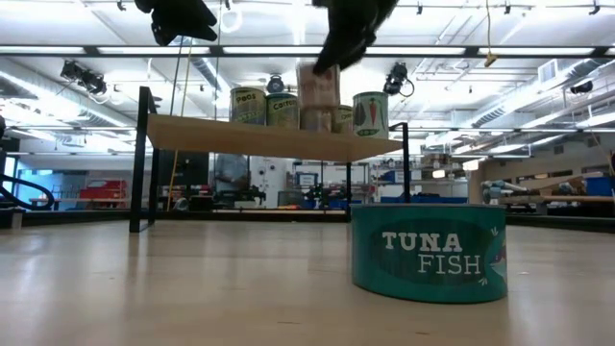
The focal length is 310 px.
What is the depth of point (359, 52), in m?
0.536
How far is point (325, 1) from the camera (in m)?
0.454
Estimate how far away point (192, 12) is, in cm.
38.9
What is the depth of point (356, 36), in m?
0.393
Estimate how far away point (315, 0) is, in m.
0.462
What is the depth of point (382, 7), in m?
0.423
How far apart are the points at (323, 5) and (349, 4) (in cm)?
12.7
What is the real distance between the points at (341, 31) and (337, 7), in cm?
7.5
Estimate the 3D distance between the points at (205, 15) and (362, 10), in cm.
19.6
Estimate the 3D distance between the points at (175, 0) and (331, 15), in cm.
19.0
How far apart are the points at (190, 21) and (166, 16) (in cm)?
3.4
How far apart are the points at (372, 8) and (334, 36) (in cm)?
6.8
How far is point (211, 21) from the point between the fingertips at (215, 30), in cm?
2.1
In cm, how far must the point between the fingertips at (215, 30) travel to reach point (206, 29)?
2.3
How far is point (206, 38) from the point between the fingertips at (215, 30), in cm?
2.3
